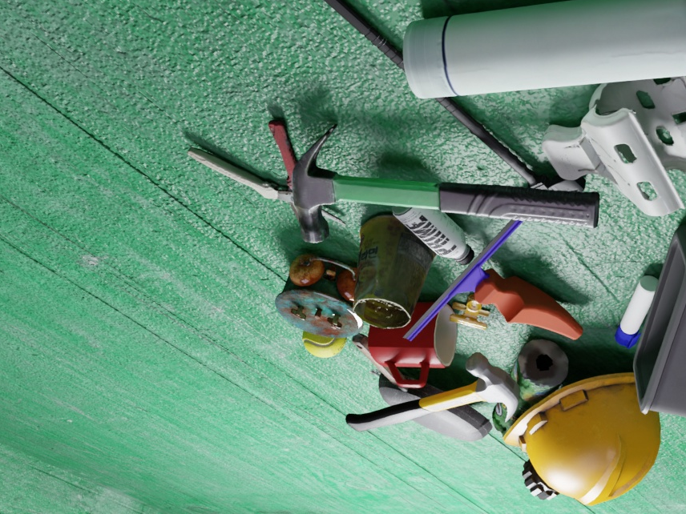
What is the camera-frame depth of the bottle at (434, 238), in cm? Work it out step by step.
Edges: (401, 207), (465, 264)
Real size across the view ~ 9.7 cm
Size in the image = sqrt((465 - 401)**2 + (264 - 207)**2) = 86 px
Focal length ~ 740 px
Distance = focal length * real size / size in the image = 740 * 9.7 / 86 = 83.5 cm
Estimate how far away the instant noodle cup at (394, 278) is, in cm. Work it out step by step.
Edges: (389, 214), (389, 328)
Real size across the view ~ 13.5 cm
Size in the image = 328 - 214 = 114 px
Distance = focal length * real size / size in the image = 740 * 13.5 / 114 = 87.6 cm
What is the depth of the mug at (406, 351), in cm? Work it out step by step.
Edges: (367, 341), (456, 341)
Real size across the view ~ 12.0 cm
Size in the image = 456 - 367 = 89 px
Distance = focal length * real size / size in the image = 740 * 12.0 / 89 = 99.8 cm
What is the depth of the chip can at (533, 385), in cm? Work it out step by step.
Edges: (547, 339), (503, 433)
Real size across the view ~ 15.3 cm
Size in the image = sqrt((547 - 503)**2 + (433 - 339)**2) = 104 px
Distance = focal length * real size / size in the image = 740 * 15.3 / 104 = 108.9 cm
